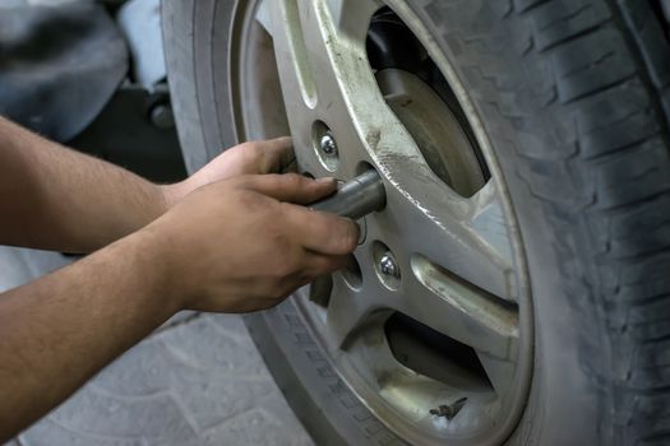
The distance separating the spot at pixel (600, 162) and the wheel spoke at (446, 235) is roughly 8 inches.
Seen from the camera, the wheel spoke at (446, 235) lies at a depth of 45 inches.
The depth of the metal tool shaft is 47 inches.
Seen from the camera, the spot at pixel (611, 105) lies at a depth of 38 inches.
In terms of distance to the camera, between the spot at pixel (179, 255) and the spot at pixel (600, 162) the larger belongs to the spot at pixel (179, 255).
